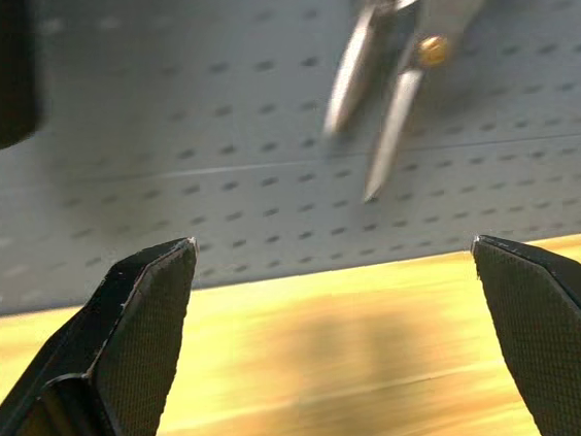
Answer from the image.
- Need the closer of the spot at pixel 114,340 and the spot at pixel 329,288 to the camera.
- It's the spot at pixel 114,340.
- What distance separates the spot at pixel 523,60 from the camera? Use m.
- Somewhere near 0.24 m.
- Between the spot at pixel 366,13 and the spot at pixel 316,373, what's the distance? Use m.
- They're about 0.21 m apart.
- The spot at pixel 293,104 or the spot at pixel 366,13: which one is farther away from the camera?
- The spot at pixel 293,104 is more distant.
- Estimate depth: the spot at pixel 513,138. Use m.
- Depth: 0.27 m.
- 0.11 m: is the spot at pixel 316,373 farther than that from the camera? Write 1 for yes and 0 for no.
- 1
